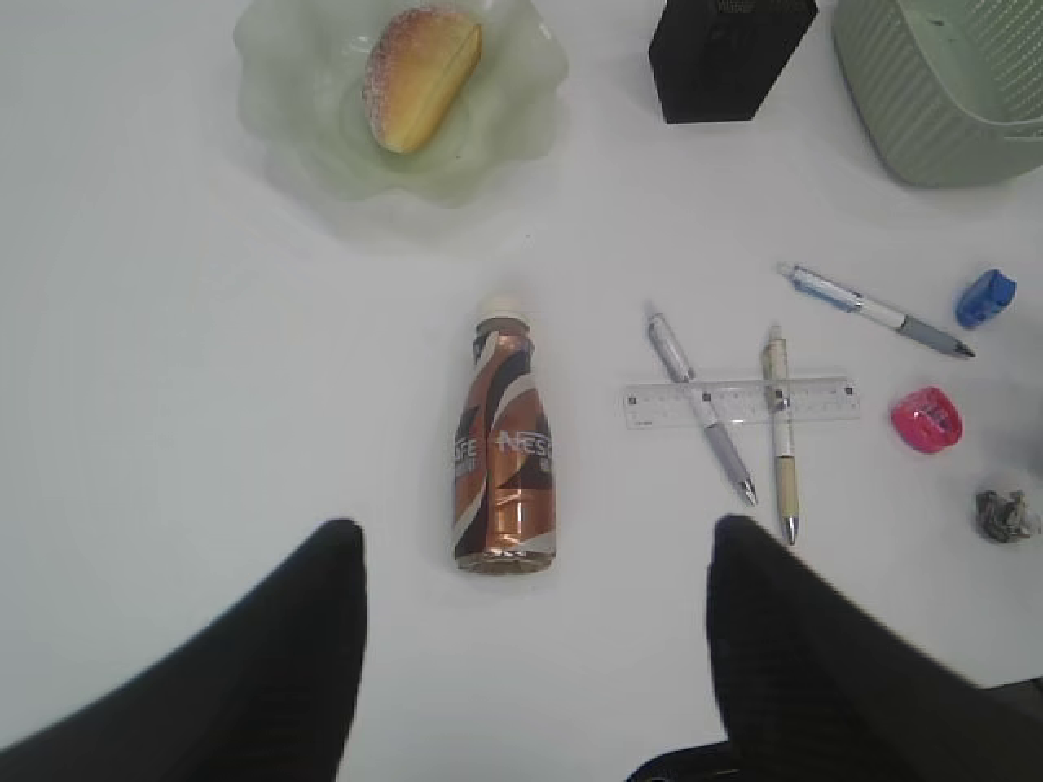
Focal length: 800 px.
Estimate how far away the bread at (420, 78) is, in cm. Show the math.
Real size ≈ 5.8 cm
Endpoints: (374, 50), (453, 98)
Size in pixels = sqrt((453 - 374)^2 + (98 - 50)^2) = 92 px
Depth = focal length * real size / size in pixels = 800 * 5.8 / 92 = 50.4 cm
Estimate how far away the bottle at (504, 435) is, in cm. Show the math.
Real size ≈ 5.2 cm
Endpoints: (457, 435), (550, 435)
Size in pixels = 550 - 457 = 93 px
Depth = focal length * real size / size in pixels = 800 * 5.2 / 93 = 44.7 cm
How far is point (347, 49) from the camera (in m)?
0.579
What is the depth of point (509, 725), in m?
0.436
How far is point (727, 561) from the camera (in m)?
0.108
